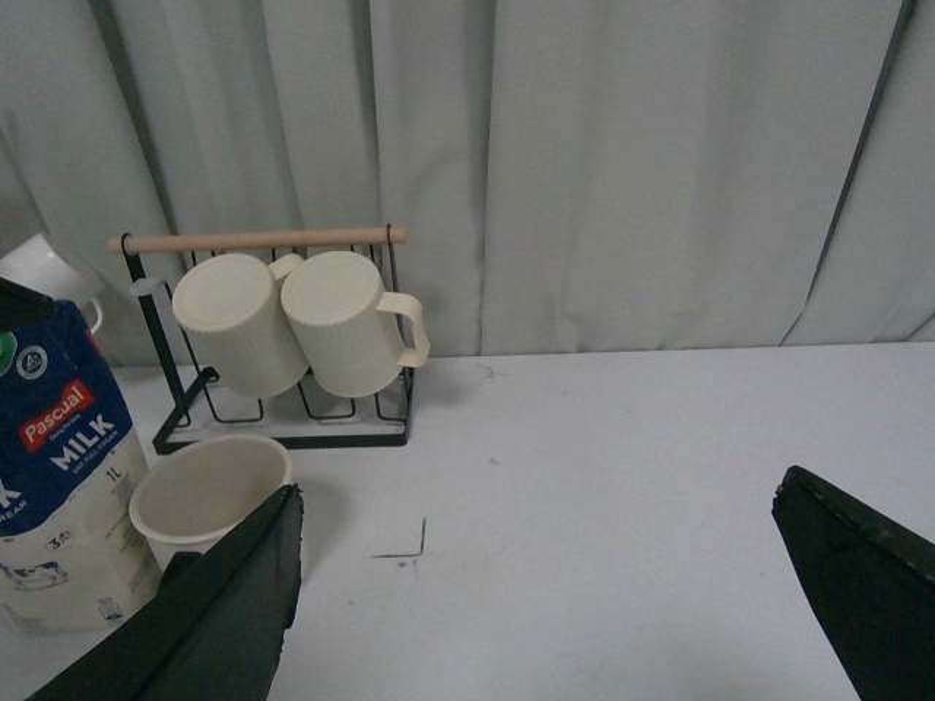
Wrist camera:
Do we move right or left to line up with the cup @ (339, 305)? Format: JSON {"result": "left"}
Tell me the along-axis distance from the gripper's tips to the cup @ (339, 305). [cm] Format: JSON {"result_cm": 30.3}
